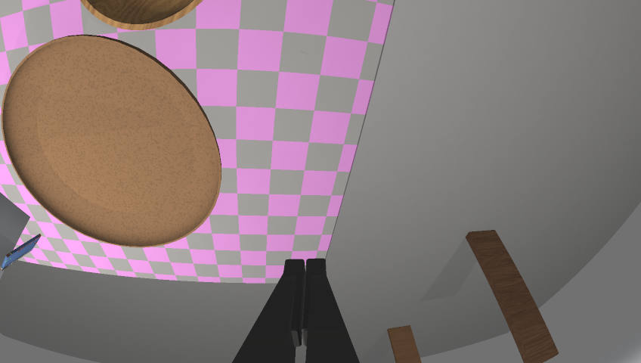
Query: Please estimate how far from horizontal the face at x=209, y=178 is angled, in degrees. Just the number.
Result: 40
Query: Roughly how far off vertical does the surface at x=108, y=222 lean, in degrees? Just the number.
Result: 55
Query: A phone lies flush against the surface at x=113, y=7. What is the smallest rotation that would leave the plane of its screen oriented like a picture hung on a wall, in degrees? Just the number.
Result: 18
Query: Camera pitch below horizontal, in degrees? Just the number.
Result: 48
